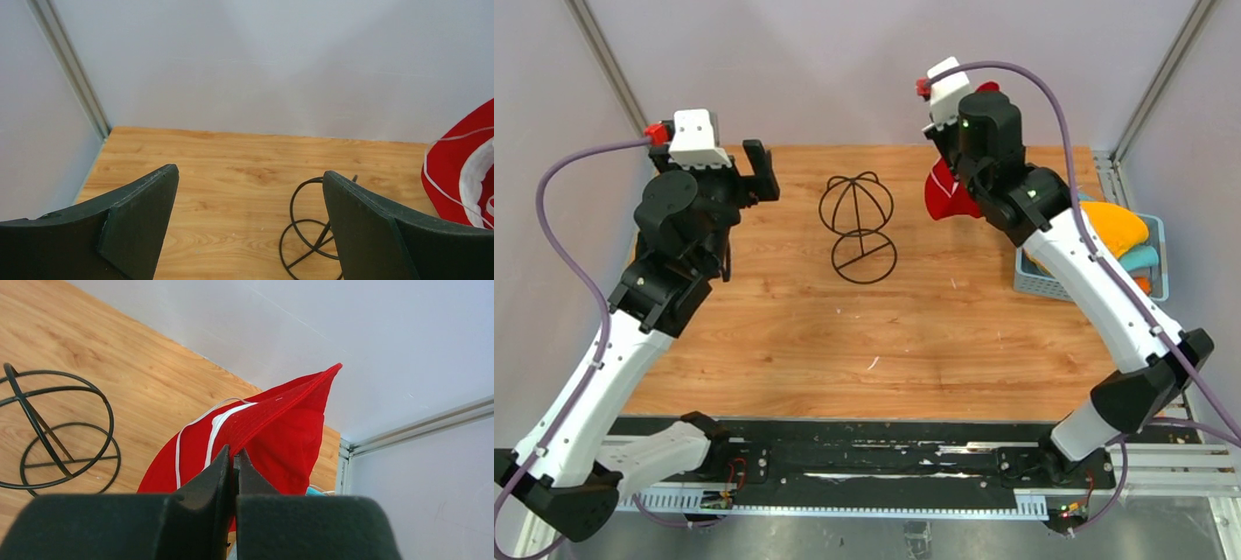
the point at (461,446) z-depth: 20 inches
the point at (170,432) z-depth: 21 inches
the point at (469,378) z-depth: 19 inches
the point at (23,353) z-depth: 18 inches
the point at (340,446) z-depth: 29 inches
